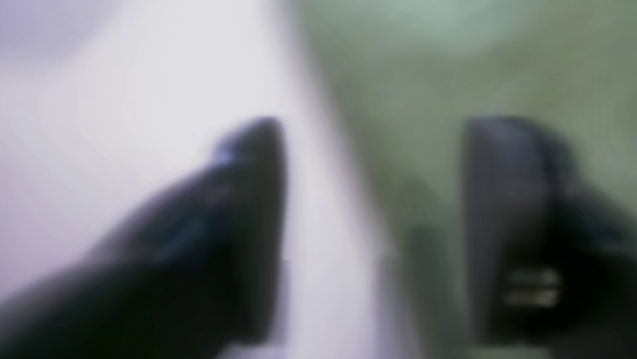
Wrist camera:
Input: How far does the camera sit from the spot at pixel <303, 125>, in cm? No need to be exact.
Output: 20 centimeters
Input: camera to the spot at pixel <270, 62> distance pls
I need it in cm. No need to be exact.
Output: 21 centimeters
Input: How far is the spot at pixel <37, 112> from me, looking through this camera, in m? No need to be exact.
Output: 0.23 meters
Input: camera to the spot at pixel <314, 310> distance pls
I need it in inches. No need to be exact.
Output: 8 inches
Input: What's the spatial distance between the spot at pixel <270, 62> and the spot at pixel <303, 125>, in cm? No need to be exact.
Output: 3 centimeters
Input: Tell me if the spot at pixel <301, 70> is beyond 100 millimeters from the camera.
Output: yes
